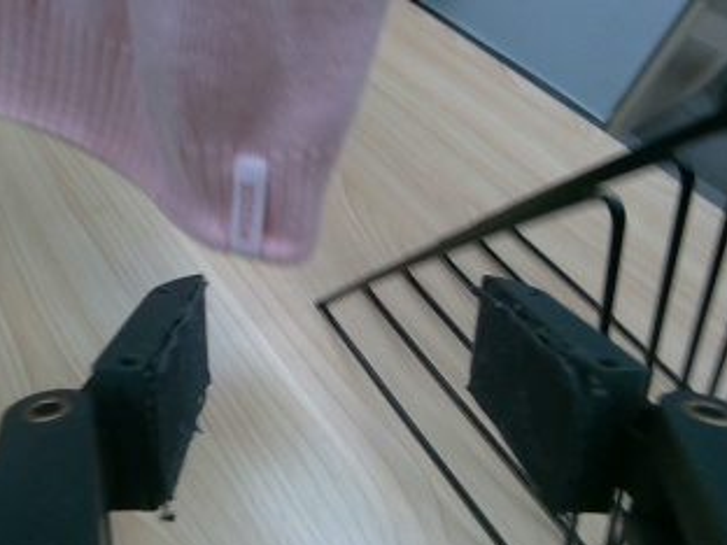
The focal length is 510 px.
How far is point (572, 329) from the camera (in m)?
0.08
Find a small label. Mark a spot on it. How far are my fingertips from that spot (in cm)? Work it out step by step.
Where the fingertips would meet: at (337, 318), depth ≈ 11.2 cm
Small label: at (248, 166), depth ≈ 14.3 cm
Ahead = object depth - fingertip depth = 14.3 - 11.2 = 3.1 cm
Right of the fingertips ≈ -2.3 cm
Down from the fingertips ≈ -4.1 cm
Straight-line distance = √(ahead² + right² + down²) = √(3.1² + (-2.3)² + (-4.1)²) = 5.6 cm
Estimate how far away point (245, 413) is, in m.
0.27
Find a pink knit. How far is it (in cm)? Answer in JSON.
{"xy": [189, 87], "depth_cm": 13.3}
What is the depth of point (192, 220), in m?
0.15
